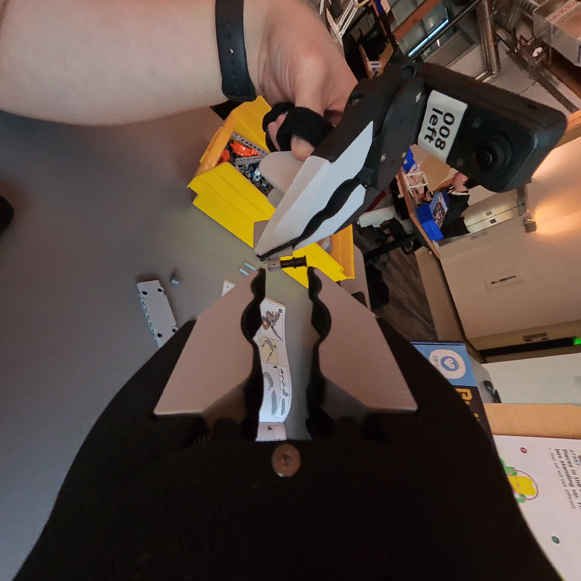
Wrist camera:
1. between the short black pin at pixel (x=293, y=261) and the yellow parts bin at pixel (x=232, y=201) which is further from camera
I'd go with the yellow parts bin.
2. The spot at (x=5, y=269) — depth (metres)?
0.195 metres or so.
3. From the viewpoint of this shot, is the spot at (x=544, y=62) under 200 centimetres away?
No
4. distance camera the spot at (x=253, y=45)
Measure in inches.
Somewhere near 6.9 inches.
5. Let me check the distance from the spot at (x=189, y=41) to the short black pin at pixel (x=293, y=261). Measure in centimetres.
Around 18.2 centimetres, point to point.
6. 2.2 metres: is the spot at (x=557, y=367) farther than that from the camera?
Yes
